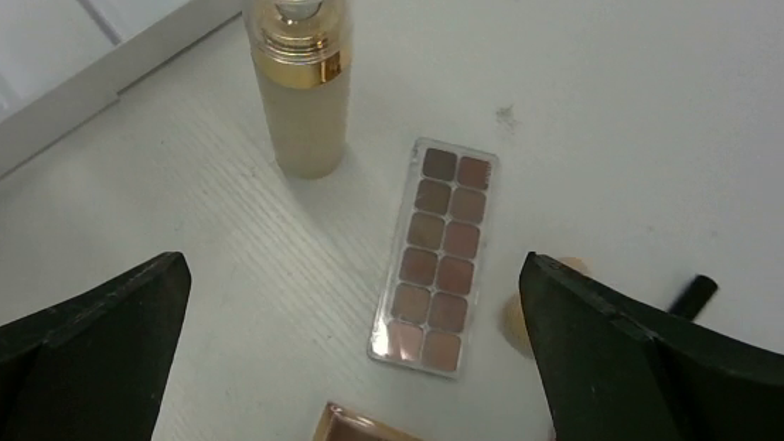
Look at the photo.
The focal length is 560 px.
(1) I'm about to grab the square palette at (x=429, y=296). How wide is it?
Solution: 4.9 centimetres.
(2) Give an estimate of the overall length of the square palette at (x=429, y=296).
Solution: 13.1 centimetres.
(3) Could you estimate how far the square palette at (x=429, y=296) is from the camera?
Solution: 30.7 centimetres.
